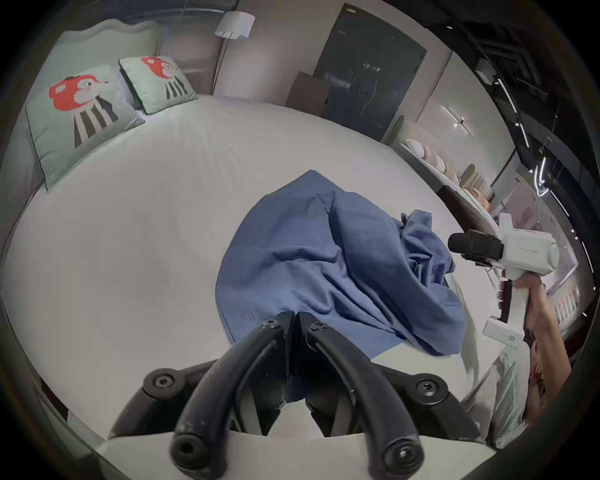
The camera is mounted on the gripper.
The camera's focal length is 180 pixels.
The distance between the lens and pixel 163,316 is 13 centimeters.
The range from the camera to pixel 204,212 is 22 centimeters.
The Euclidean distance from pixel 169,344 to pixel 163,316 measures 3 centimeters.
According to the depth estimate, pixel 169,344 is 11 centimeters from the camera.
